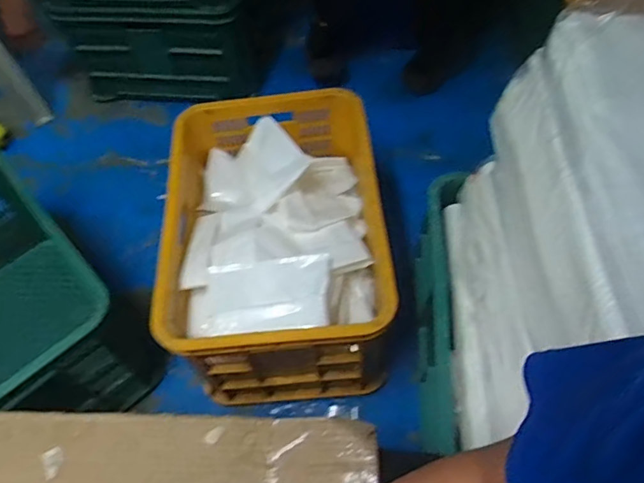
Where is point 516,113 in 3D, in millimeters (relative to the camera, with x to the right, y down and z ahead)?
(237, -157, 630)

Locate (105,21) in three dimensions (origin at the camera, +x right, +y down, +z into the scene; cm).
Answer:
(-53.7, -54.5, 120.8)

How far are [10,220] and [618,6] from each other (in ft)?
3.637

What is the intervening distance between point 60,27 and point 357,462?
4.102 ft

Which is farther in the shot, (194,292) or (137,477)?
(194,292)

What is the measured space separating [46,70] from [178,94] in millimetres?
358

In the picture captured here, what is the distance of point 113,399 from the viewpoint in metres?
0.900

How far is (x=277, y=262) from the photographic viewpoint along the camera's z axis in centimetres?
79.8

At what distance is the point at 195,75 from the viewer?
1318mm

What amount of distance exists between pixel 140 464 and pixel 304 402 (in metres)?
0.424

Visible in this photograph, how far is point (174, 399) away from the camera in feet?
3.128

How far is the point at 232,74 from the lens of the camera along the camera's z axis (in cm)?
131.6

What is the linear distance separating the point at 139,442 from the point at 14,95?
1.107 metres

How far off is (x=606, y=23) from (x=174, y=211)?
0.661 meters

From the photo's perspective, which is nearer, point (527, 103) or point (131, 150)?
point (527, 103)

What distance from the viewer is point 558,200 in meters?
0.524

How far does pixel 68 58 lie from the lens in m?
1.292

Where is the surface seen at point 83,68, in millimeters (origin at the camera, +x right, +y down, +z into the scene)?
(-644, -466, 1311)

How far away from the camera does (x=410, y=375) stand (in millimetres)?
926

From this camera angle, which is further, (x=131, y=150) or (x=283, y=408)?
(x=131, y=150)

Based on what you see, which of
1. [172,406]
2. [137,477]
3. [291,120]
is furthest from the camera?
[291,120]

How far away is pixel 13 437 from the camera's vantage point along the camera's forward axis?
22.81 inches

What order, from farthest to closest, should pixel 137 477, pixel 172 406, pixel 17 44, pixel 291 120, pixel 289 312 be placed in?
1. pixel 17 44
2. pixel 291 120
3. pixel 172 406
4. pixel 289 312
5. pixel 137 477
